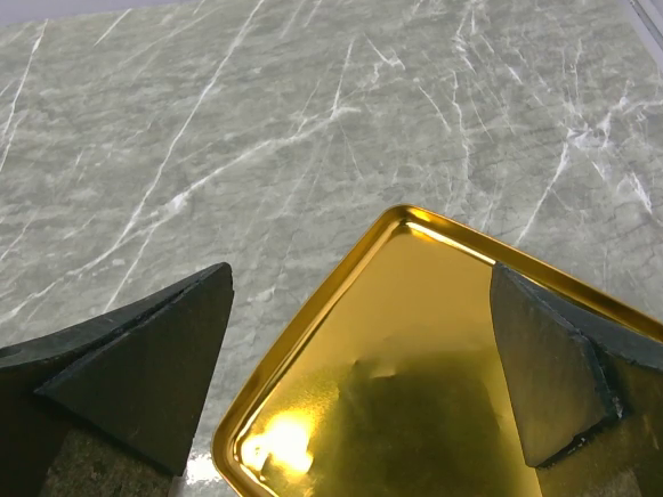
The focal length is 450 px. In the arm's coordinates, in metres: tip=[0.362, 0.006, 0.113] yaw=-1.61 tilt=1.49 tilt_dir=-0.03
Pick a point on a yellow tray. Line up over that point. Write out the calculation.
Yellow tray: at (377, 399)
Going straight down, the gripper lands at: (386, 369)
Offset right in the image ≈ -0.005 m
Offset up in the image ≈ -0.015 m
Image right, in the arm's axes = (cos(yaw), sin(yaw)) = (cos(-1.61), sin(-1.61)) = (-0.039, -0.999)
Image up, in the arm's axes = (-sin(yaw), cos(yaw)) = (0.999, -0.039)
Move = offset right × image right + offset up × image up = -0.005 × (-0.039, -0.999) + (-0.015) × (0.999, -0.039) = (-0.015, 0.006) m
New position = tip + move = (0.362, 0.006) + (-0.015, 0.006) = (0.347, 0.012) m
Length of the move = √((-0.015)² + 0.006²) = 0.016 m
Lined up before the move (within 0.02 m)? 0.016 < 0.02, so yes
